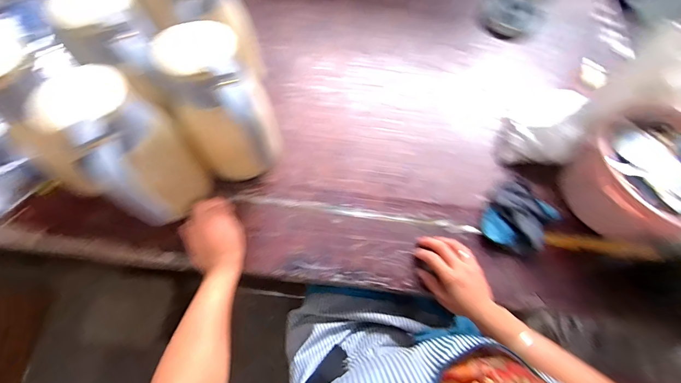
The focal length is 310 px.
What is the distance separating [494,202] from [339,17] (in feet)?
1.951

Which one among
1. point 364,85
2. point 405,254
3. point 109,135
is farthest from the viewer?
point 364,85

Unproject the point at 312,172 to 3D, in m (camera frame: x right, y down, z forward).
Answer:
(-0.053, -0.037, 0.598)

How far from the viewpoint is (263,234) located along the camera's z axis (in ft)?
1.814

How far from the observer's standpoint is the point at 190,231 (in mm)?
502

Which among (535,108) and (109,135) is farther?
(535,108)

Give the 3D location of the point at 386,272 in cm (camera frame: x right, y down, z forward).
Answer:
(7.9, 14.0, 53.9)

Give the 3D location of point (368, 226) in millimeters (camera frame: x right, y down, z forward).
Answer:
(50, 63, 566)

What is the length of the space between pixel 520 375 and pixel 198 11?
0.589 meters

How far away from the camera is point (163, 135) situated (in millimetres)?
456

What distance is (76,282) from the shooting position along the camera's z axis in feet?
3.916

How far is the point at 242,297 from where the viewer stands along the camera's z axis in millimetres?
1142

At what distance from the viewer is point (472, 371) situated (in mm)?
304

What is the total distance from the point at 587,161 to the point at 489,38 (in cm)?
40.8

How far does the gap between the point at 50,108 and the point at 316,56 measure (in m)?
0.495

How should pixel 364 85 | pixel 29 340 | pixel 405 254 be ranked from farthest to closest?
1. pixel 29 340
2. pixel 364 85
3. pixel 405 254

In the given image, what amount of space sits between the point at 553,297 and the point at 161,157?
0.677 m

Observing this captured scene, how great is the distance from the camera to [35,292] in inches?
43.43

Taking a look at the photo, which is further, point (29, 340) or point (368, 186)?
point (29, 340)

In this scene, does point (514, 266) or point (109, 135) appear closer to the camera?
point (109, 135)

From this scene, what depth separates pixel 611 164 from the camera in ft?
1.649

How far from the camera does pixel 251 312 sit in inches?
45.08

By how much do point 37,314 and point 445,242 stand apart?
1.416 meters
